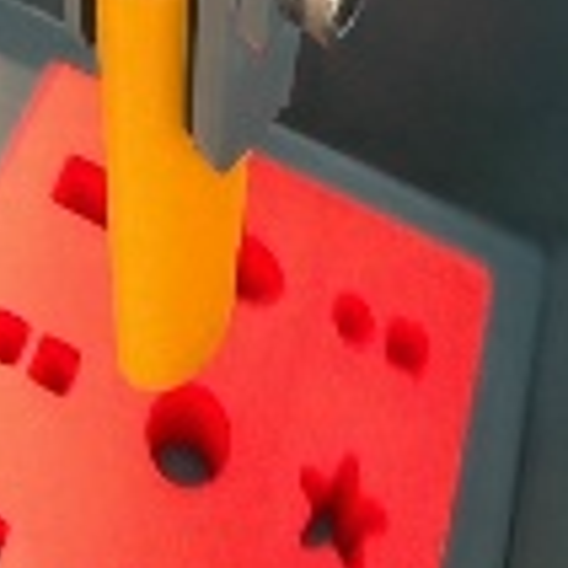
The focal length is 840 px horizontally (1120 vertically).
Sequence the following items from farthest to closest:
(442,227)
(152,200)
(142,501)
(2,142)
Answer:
(442,227)
(2,142)
(142,501)
(152,200)

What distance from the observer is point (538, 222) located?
0.481 meters

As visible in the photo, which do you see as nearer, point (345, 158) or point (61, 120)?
point (61, 120)

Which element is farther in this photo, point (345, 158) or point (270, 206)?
point (345, 158)

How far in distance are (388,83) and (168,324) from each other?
295mm

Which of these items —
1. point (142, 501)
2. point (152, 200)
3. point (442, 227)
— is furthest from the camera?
point (442, 227)

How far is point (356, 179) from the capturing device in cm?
48.5

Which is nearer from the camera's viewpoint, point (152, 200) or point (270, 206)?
point (152, 200)

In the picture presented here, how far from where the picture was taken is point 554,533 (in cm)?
40.5

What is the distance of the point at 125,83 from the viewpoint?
0.462 feet

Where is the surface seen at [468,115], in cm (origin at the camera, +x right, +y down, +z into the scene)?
(9.5, -6.7, 45.9)

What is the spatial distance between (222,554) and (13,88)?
246mm

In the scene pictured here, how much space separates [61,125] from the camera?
1.317 ft

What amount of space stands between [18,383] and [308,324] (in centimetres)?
13.0

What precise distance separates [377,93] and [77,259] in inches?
7.26

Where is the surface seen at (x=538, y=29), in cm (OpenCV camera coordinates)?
(12.1, -9.3, 42.6)

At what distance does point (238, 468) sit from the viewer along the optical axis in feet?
1.159

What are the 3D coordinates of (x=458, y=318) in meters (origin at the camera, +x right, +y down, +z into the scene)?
(0.077, 0.011, 0.402)

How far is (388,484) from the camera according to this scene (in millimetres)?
364

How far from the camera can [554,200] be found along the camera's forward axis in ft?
1.547

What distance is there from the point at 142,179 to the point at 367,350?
23.9 cm

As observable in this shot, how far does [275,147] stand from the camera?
0.482 meters

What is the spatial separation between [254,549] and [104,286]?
0.108 metres
